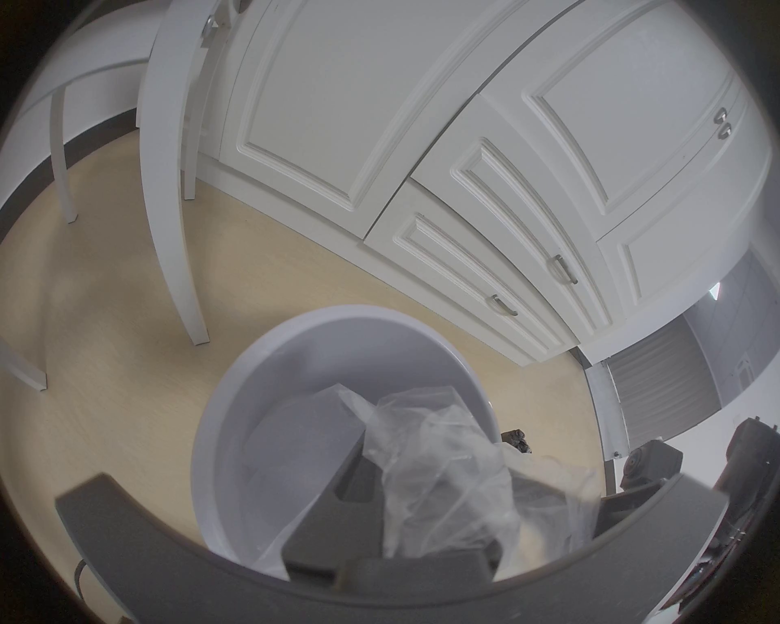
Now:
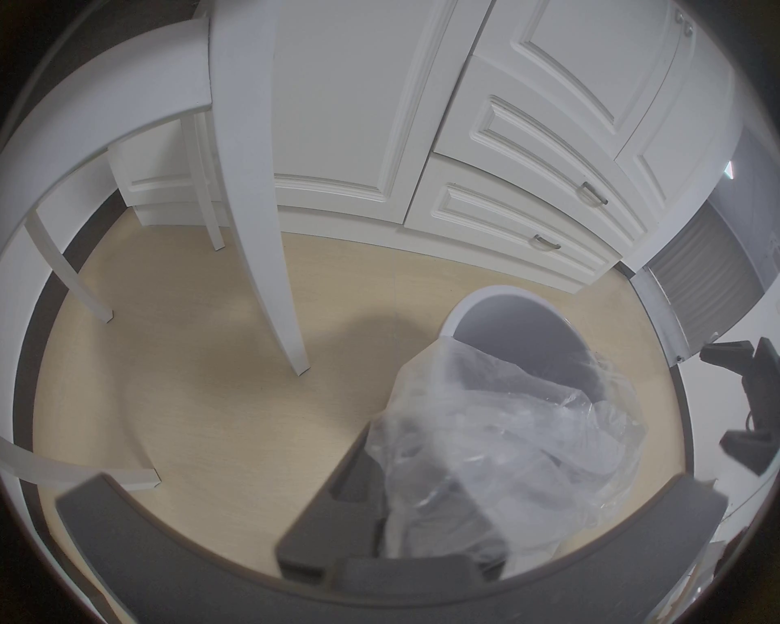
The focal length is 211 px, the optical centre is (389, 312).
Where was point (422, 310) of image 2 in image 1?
hidden
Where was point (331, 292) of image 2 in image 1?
[266, 279]
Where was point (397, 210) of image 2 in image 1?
[361, 224]
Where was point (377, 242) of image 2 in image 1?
[335, 250]
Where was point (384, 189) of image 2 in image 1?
[354, 199]
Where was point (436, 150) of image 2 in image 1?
[414, 176]
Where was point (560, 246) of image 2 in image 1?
[517, 314]
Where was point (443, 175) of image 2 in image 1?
[414, 203]
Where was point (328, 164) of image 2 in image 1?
[310, 156]
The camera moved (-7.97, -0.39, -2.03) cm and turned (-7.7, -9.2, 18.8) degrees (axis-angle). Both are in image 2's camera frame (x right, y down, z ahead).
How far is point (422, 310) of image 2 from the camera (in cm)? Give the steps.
Same point in image 1: hidden, so can't triangulate
Estimated depth ≈ 46.4 cm
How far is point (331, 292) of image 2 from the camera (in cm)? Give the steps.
Same point in image 1: (266, 279)
Lens distortion: too large to triangulate
Estimated depth ≈ 42.8 cm
